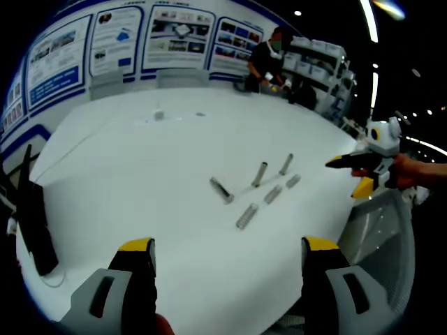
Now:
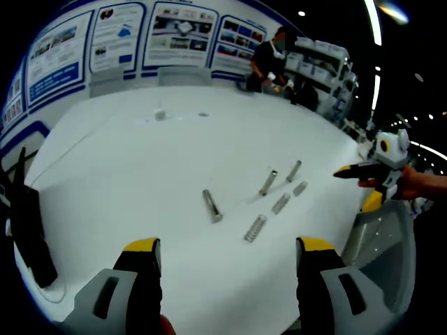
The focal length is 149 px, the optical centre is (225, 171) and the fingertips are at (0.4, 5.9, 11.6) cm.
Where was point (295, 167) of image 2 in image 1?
[287, 160]
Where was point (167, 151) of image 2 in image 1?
[166, 148]
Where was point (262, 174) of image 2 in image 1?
[255, 167]
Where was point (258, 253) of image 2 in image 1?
[250, 241]
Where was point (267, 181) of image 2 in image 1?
[259, 173]
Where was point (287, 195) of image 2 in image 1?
[279, 187]
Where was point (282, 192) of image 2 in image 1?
[274, 184]
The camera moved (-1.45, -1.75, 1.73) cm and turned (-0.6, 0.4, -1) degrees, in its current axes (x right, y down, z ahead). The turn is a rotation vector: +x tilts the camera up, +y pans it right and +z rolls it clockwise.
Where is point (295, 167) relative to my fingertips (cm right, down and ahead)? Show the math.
In image 1: (287, 160)
Lens distortion: small
Corrected for the turn = (287, 160) rotated by (0.6, -0.4, 1) degrees = (286, 160)
Disparity in x = 286 - 295 = -9 px, too small to triangulate
Estimated depth: about 31.3 cm
Right of the camera: about 15.8 cm
Down from the camera: about -0.9 cm
From the fingertips = (right, down, depth) - fingertips = (15.8, -0.9, 31.3) - (0.4, 5.9, 11.6) = (15.4, -6.8, 19.7) cm
Between the fingers? no
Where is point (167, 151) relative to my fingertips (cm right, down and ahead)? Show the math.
In image 1: (166, 148)
Lens distortion: small
Corrected for the turn = (166, 148) rotated by (0.6, -0.4, 1) degrees = (165, 145)
Disparity in y = 145 - 151 = -6 px, too small to triangulate
Estimated depth: about 32.3 cm
Right of the camera: about -13.6 cm
Down from the camera: about -4.5 cm
From the fingertips = (right, down, depth) - fingertips = (-13.6, -4.5, 32.3) - (0.4, 5.9, 11.6) = (-14.0, -10.4, 20.7) cm
Between the fingers? no
